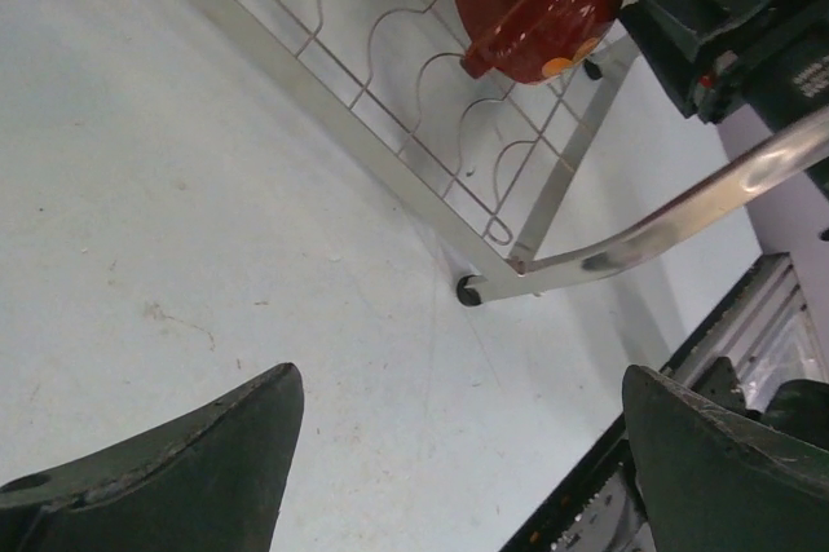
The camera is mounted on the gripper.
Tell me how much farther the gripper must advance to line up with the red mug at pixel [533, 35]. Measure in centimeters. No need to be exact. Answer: Approximately 26 cm.
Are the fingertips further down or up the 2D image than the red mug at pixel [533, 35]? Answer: Down.
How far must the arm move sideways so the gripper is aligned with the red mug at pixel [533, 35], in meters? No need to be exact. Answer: Right by 0.04 m.
